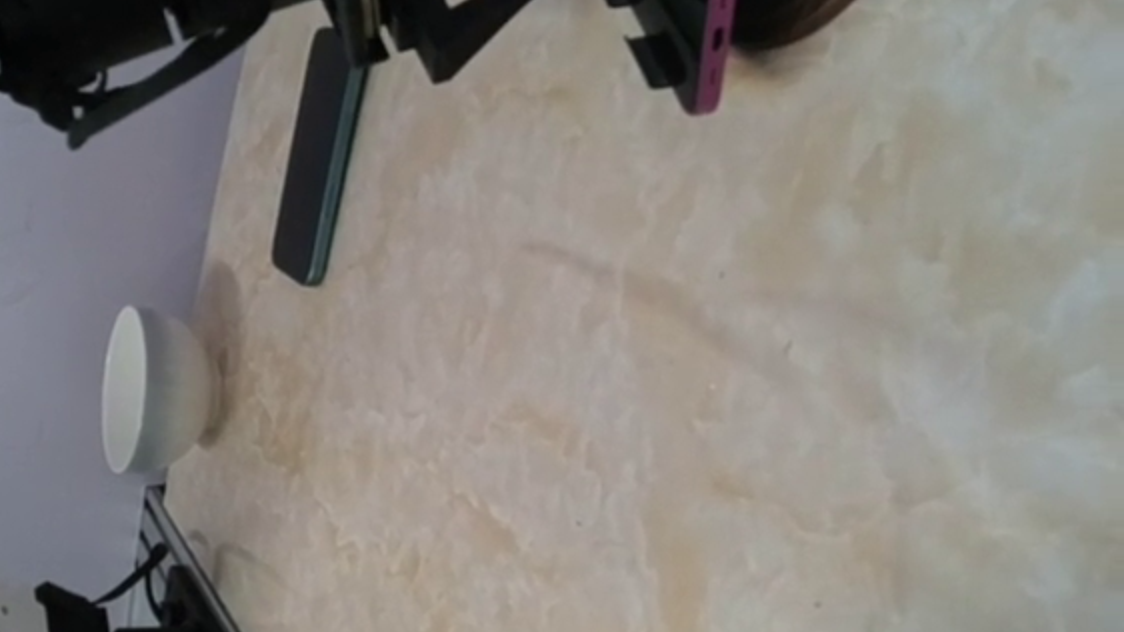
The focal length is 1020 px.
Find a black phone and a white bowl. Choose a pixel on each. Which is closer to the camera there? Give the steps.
Black phone: at (335, 85), depth: about 54.9 cm
White bowl: at (161, 381), depth: about 64.8 cm
Compare the depths: 54.9 < 64.8
Closer to the camera: black phone
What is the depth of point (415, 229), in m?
0.485
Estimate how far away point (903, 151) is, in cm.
26.1
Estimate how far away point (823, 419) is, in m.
0.281
